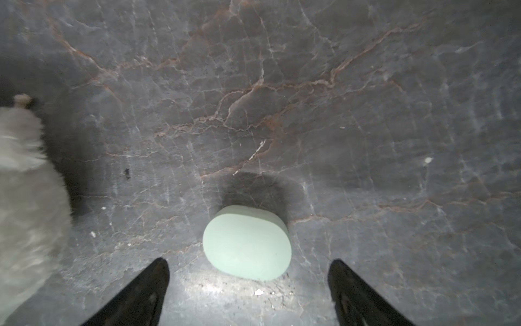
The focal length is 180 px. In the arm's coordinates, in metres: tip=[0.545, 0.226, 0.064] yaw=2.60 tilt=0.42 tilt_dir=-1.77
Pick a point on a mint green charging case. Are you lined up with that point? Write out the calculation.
Mint green charging case: at (246, 242)
Where the gripper would land: (252, 244)
Error right in the image ≈ -0.004 m
Error up in the image ≈ 0.001 m
Image right, in the arm's axes = (cos(yaw), sin(yaw)) = (cos(2.60), sin(2.60)) = (-0.857, 0.516)
Image up, in the arm's axes = (-sin(yaw), cos(yaw)) = (-0.516, -0.857)
Move = error right × image right + error up × image up = -0.004 × (-0.857, 0.516) + 0.001 × (-0.516, -0.857) = (0.003, -0.003) m
Target = tip + move = (0.545, 0.226) + (0.003, -0.003) = (0.548, 0.223) m
Length of the move = √(0.003² + (-0.003)²) = 0.004 m
Lined up (within 0.02 m)? 0.004 < 0.02, so yes
